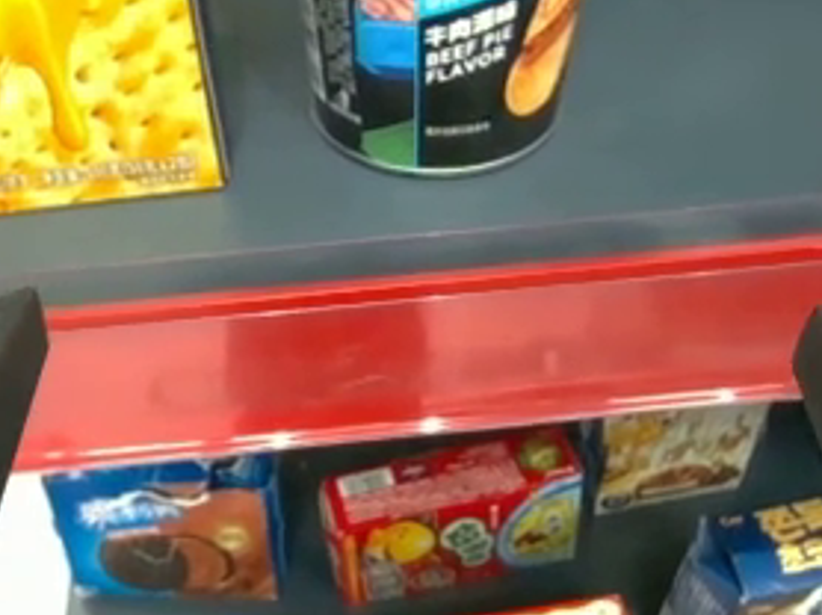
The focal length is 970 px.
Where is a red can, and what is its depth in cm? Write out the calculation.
Pixel: (456, 512)
Edges: (328, 546), (581, 486)
Span in pixels = √((581 − 328)² + (546 − 486)²) = 260 px
True span ≈ 16.4 cm
Distance = focal length × true span / span in pixels = 970 × 16.4 / 260 = 61.2 cm
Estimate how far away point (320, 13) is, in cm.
24.7
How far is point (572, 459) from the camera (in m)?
0.606
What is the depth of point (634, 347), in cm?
25.9
